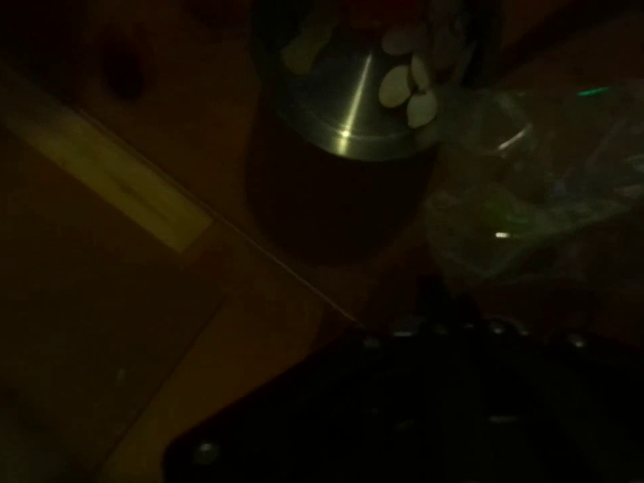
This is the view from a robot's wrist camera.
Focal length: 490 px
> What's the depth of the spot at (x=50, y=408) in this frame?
149 millimeters
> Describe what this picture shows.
A very dark view of a brown tiled surface with a shiny metal bowl holding pale flat oval pieces, a clear plastic bag to its right, a pale strip on the left, and a black device with metal screws at the bottom.
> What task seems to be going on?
Unclear; possibly handling food items
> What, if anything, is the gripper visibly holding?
Nothing that can be seen
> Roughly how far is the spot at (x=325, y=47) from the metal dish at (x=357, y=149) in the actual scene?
49 millimeters
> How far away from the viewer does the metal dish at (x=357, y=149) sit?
185 millimeters
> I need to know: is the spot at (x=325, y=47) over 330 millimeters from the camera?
no
